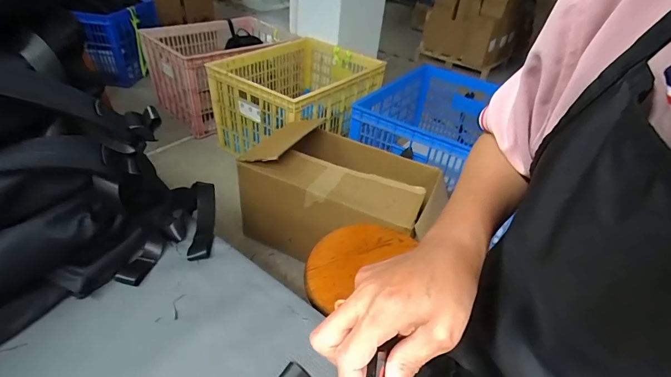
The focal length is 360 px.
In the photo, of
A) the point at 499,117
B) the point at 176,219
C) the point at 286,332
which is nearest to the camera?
the point at 499,117

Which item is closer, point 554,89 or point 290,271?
point 554,89

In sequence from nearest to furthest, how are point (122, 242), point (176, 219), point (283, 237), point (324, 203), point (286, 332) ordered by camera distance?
point (286, 332) → point (122, 242) → point (176, 219) → point (324, 203) → point (283, 237)

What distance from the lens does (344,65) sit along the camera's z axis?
238.9cm

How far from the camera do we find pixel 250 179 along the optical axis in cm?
149.2

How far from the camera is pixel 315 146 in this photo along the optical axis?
4.854ft

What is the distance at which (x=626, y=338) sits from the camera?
0.524 ft

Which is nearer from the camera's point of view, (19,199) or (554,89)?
(554,89)

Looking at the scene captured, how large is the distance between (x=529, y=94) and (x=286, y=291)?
341 mm

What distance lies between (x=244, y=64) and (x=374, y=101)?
1.028 metres

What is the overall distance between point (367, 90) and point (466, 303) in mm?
2088

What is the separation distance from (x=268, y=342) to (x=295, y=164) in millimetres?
1054

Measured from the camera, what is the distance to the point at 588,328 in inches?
7.16

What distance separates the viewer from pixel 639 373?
0.511 feet

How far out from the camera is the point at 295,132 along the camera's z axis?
159.4 centimetres

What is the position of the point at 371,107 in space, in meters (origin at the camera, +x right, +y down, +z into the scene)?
(0.178, -0.403, 1.788)

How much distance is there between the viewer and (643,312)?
0.499 feet

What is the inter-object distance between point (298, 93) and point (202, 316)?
8.349 ft

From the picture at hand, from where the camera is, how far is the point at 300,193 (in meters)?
1.396

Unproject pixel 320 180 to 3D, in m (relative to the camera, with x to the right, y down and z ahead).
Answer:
(-0.058, -0.028, 1.352)

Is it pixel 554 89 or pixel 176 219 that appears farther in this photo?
pixel 176 219

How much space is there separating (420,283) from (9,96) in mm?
354

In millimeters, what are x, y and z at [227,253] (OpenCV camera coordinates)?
(-150, 90, 497)
